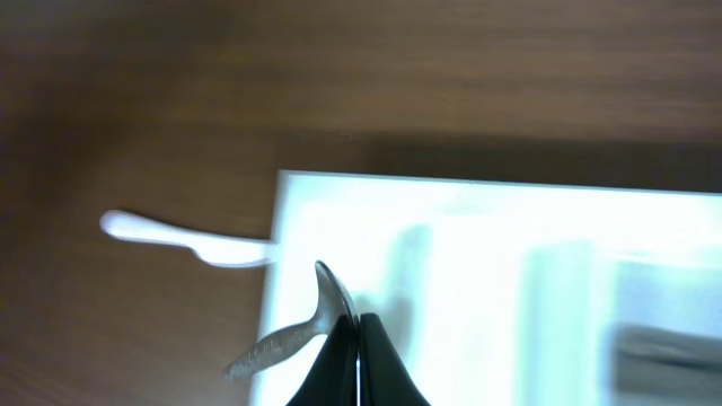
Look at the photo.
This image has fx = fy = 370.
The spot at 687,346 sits 19.9cm from the camera.
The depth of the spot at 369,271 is 25.7cm.
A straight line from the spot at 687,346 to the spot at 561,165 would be 12.0cm long.
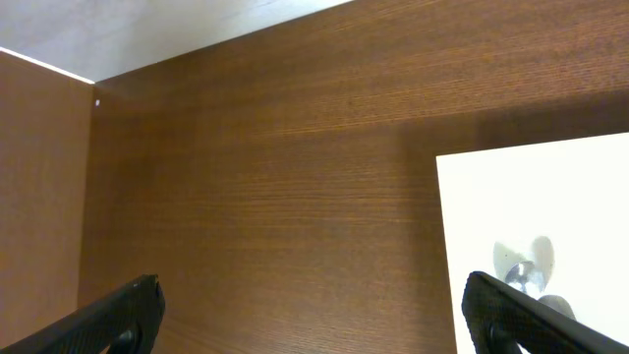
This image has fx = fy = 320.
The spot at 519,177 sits 23.1cm from the camera.
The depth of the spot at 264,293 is 36.7cm.
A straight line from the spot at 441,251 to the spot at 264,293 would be 20.0cm long.
